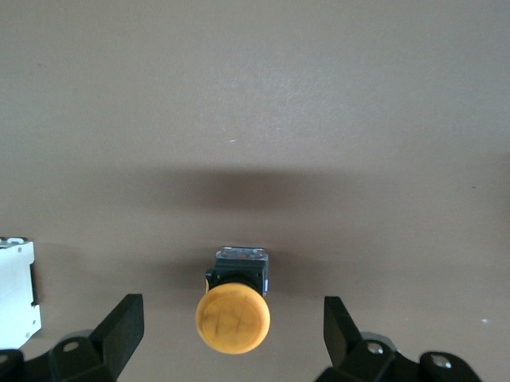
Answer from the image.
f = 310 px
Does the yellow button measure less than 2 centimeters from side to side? no
